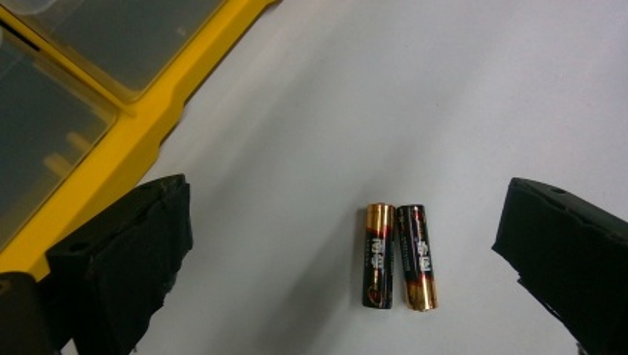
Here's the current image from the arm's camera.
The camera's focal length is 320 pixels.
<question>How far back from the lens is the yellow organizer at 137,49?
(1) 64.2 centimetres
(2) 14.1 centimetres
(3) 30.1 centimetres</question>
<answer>2</answer>
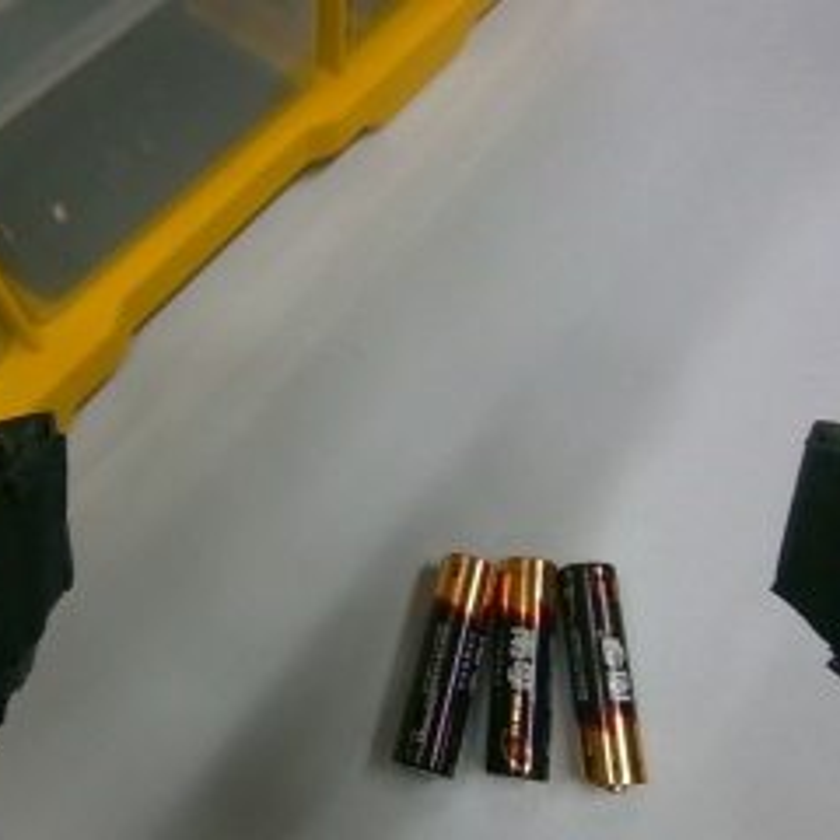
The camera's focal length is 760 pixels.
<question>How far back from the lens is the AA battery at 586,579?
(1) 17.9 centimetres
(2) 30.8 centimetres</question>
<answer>1</answer>
